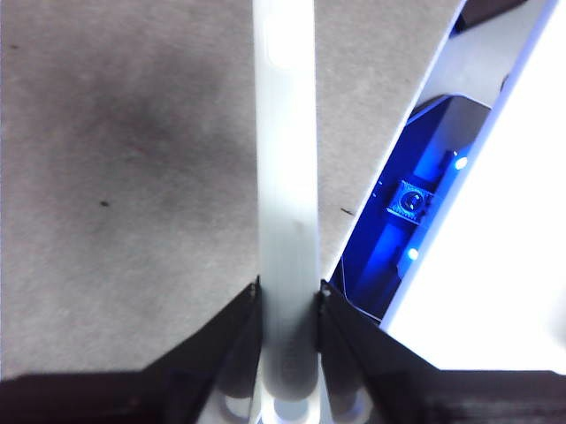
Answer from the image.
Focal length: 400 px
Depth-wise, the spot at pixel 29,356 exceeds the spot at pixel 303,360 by 0.152m.
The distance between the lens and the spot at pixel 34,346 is 0.268m.
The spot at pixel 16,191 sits 0.267m from the camera.
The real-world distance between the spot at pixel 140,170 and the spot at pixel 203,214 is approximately 0.051m.
